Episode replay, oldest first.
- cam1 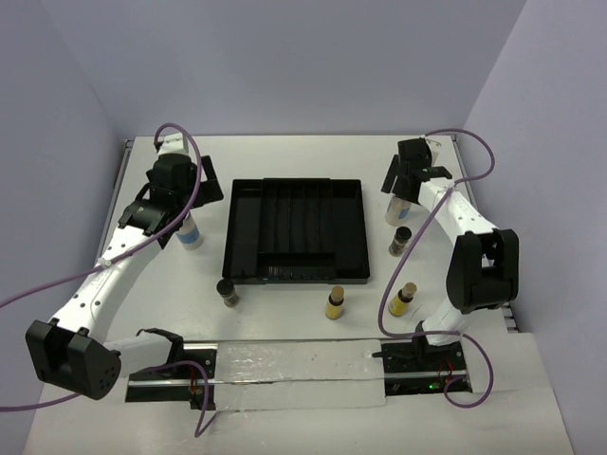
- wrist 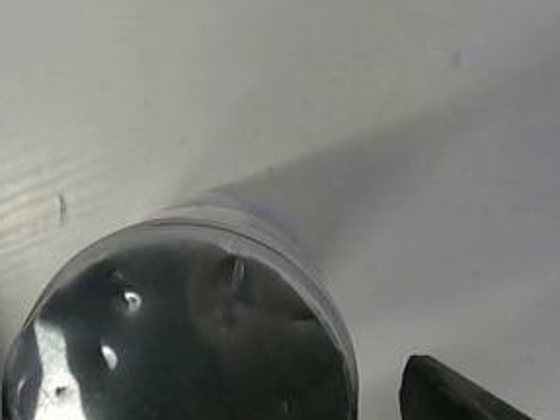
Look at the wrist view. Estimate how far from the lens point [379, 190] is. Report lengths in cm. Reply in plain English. Close to 26.6 cm.
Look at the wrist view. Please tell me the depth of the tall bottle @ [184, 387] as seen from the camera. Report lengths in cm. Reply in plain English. It's 11.5 cm away.
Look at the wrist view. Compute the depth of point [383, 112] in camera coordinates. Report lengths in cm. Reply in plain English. That's 26.4 cm.
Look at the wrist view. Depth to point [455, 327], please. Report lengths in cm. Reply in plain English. That's 27.1 cm.
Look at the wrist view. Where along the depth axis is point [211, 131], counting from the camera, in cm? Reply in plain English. Close to 26.3 cm.
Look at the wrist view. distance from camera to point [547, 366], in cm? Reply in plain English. Looks like 27.3 cm.
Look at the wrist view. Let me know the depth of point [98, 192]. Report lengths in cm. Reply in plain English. About 26.3 cm from the camera.
